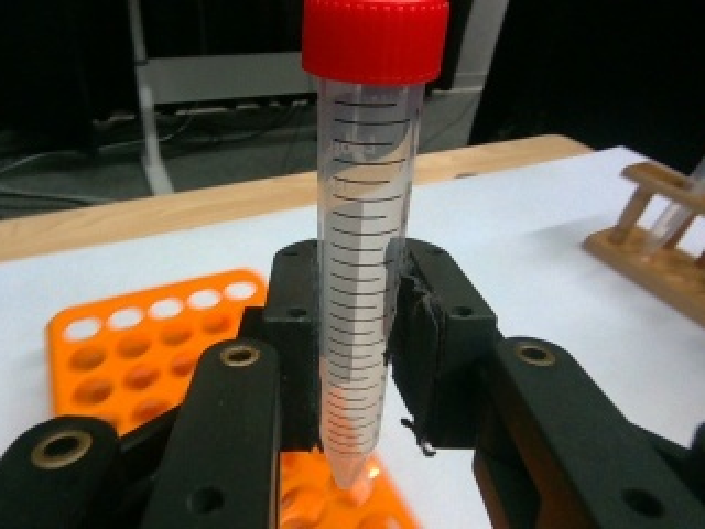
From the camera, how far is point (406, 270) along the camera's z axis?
9.7cm

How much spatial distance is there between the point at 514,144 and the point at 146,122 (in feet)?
4.267

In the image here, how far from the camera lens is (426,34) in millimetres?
63

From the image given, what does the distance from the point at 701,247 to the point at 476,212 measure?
217 mm

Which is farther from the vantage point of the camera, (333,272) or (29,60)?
(29,60)

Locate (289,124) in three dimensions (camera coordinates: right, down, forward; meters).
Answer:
(-0.293, -0.644, 2.188)

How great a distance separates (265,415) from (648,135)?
1306 millimetres

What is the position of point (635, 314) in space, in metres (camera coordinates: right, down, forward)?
(0.224, 0.040, 0.399)

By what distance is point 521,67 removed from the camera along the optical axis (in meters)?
1.434

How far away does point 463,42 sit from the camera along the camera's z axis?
2627 mm

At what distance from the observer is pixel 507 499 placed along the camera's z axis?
69 mm

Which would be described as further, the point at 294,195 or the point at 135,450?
the point at 294,195

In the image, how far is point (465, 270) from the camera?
416 millimetres

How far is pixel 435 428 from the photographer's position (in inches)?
3.29

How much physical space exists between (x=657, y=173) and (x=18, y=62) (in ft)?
5.630

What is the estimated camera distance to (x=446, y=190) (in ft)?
1.721

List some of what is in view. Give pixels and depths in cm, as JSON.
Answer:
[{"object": "orange rack", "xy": [133, 340], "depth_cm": 24.6}, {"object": "tube", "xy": [360, 265], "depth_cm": 8.3}]

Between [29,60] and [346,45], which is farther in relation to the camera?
[29,60]
